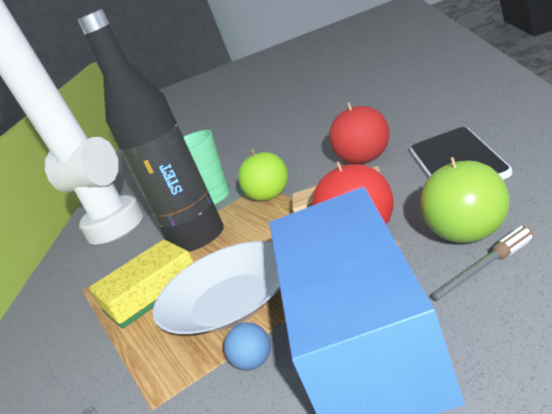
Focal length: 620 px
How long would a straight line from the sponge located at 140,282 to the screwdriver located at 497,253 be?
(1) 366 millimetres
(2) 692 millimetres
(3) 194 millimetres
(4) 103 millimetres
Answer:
1
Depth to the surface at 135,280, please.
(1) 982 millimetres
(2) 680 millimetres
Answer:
2
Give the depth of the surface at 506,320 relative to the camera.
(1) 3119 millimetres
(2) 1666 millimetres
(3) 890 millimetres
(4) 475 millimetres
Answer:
4
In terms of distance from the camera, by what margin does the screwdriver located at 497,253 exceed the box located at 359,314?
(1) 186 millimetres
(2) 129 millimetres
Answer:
2
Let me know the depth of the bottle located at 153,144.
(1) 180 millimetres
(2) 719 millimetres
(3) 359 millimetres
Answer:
2
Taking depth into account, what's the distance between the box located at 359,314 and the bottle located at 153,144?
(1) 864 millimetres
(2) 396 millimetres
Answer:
2
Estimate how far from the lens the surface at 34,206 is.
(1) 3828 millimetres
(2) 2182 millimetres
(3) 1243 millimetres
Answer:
3
